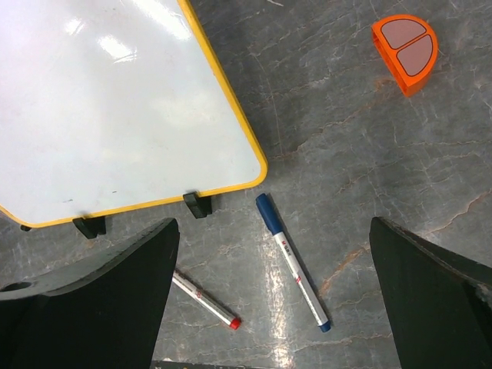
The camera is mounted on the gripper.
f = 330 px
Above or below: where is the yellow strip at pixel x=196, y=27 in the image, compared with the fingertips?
Above.
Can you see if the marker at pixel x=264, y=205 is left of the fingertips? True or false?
True.
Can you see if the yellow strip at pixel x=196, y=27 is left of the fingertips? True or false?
True.
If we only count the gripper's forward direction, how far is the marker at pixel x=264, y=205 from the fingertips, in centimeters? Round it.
11 centimeters.
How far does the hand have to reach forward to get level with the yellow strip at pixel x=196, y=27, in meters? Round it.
0.14 meters.
